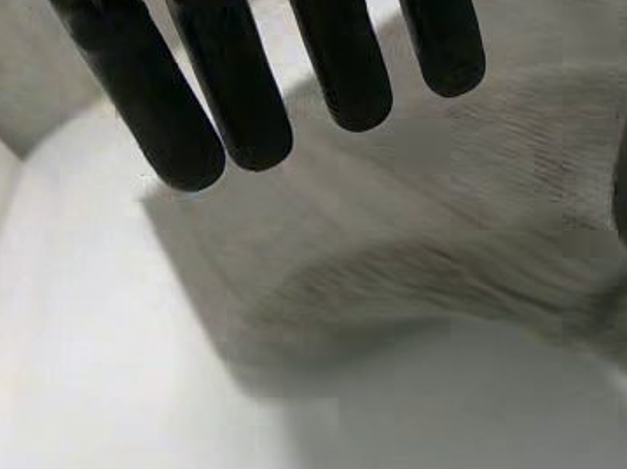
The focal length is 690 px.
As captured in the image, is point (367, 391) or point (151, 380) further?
point (151, 380)

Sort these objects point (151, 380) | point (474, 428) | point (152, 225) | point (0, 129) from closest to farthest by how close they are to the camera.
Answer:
point (474, 428) → point (151, 380) → point (152, 225) → point (0, 129)

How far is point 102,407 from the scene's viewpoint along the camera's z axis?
1.026 feet

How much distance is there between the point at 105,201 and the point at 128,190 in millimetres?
21

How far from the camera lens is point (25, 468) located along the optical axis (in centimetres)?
31.4

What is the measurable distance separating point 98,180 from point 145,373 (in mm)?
257

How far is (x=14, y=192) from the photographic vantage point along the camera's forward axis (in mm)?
640

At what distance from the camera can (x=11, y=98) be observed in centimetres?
69.8

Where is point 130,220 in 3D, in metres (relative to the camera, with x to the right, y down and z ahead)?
(-0.112, -0.009, 0.442)

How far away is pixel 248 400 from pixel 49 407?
0.414ft

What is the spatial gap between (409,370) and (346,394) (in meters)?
0.024

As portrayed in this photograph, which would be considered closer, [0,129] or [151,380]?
[151,380]

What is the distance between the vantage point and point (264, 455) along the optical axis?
0.239 metres

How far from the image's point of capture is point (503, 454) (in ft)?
0.637

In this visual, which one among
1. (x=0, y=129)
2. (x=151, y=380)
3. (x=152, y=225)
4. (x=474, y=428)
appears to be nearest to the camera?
(x=474, y=428)

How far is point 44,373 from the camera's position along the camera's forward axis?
1.202 ft

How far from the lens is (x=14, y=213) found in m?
0.597

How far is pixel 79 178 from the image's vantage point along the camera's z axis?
56.0 cm

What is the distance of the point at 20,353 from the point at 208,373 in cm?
16.4

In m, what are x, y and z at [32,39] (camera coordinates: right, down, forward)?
(-0.264, -0.186, 0.674)

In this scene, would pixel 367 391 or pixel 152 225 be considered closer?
pixel 367 391

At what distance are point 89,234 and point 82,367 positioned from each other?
0.446 ft

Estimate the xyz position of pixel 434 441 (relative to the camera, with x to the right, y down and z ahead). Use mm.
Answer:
(37, 63, 209)
